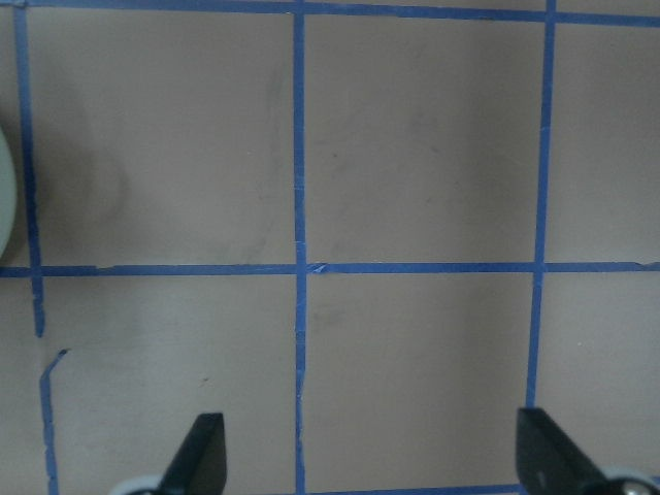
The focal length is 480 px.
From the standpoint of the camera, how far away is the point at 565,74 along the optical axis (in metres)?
0.453

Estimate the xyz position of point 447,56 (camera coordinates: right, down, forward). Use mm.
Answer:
(107, -178, 442)

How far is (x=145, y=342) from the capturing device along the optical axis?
459 mm

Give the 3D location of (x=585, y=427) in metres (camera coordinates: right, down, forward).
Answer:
(0.271, 0.190, 0.510)

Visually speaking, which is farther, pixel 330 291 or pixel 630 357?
pixel 630 357

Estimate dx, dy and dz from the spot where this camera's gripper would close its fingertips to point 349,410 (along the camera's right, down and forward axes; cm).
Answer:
(0.6, 10.6, 32.5)

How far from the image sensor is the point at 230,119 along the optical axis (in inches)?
17.13

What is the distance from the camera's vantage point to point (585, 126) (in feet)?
1.514

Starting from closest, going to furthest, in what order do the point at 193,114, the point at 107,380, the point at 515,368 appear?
the point at 193,114
the point at 107,380
the point at 515,368

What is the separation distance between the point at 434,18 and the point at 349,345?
31.9cm

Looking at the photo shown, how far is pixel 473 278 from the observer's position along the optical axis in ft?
1.560

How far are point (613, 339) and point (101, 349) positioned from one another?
514 mm

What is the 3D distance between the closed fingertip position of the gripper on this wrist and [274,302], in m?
0.310

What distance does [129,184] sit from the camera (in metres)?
0.436

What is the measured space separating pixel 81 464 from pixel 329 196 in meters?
0.360

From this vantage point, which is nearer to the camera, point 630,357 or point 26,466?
point 26,466

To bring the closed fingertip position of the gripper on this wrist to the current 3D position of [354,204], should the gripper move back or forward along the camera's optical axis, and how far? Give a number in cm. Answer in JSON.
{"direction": "forward", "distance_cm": 29.5}

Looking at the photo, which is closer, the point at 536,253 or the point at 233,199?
the point at 233,199

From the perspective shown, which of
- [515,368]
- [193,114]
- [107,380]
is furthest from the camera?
[515,368]

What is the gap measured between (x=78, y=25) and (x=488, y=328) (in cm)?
47.3

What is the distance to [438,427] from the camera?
19.53 inches

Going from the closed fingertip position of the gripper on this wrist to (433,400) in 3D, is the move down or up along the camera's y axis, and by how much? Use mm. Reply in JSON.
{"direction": "down", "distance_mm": 98}

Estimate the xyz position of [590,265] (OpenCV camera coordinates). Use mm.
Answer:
(262, 16, 483)

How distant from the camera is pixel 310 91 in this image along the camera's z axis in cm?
43.7

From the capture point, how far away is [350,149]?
17.60 inches

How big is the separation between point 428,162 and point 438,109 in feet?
0.162

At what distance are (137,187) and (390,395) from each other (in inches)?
12.50
